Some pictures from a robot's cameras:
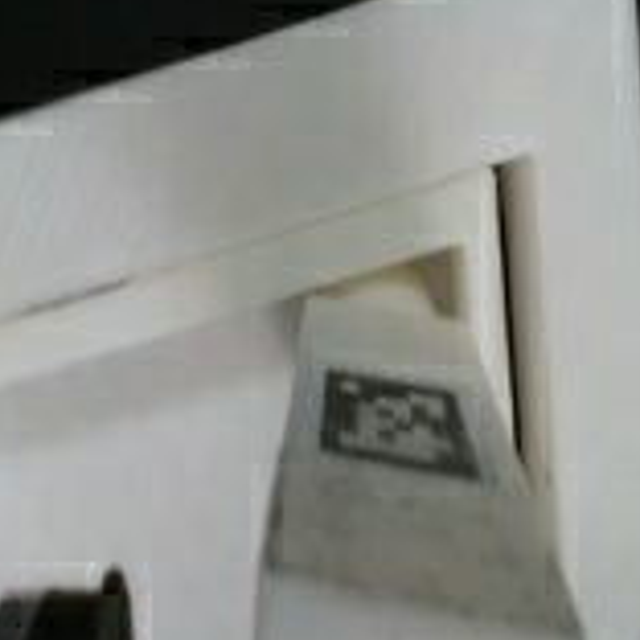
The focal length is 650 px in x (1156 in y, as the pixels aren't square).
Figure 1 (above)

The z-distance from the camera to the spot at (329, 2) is one hundred forty-one millimetres.
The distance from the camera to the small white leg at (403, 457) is eighty-four millimetres.
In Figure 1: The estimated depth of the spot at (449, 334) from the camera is one hundred twenty millimetres.
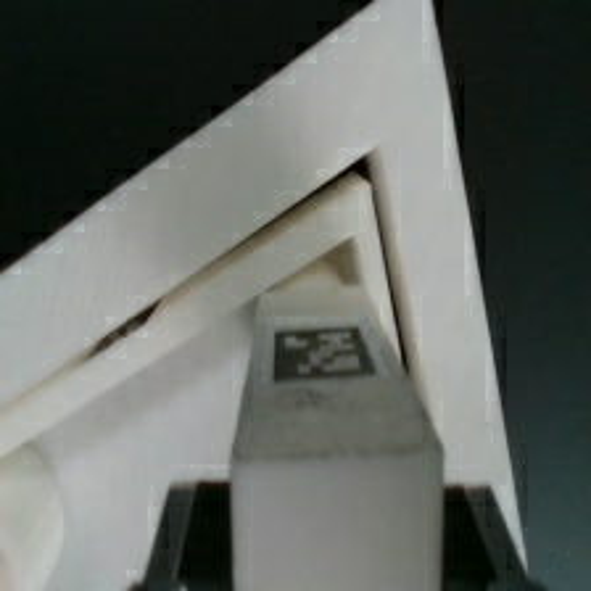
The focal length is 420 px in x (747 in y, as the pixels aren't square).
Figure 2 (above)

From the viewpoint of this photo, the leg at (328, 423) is sixty-five millimetres away.
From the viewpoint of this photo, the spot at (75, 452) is one hundred fifty-four millimetres away.
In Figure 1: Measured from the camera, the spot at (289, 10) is one hundred forty-two millimetres away.
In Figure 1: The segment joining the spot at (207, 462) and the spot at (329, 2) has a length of sixty-seven millimetres.
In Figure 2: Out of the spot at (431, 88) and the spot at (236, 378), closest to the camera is the spot at (431, 88).
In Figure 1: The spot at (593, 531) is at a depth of one hundred twenty-six millimetres.
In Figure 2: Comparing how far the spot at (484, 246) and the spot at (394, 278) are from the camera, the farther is the spot at (484, 246).
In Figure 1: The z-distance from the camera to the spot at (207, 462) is one hundred fifty-six millimetres.
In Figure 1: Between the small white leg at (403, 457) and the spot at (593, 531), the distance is sixty-one millimetres.
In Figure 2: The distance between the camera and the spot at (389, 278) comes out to one hundred twenty-six millimetres.
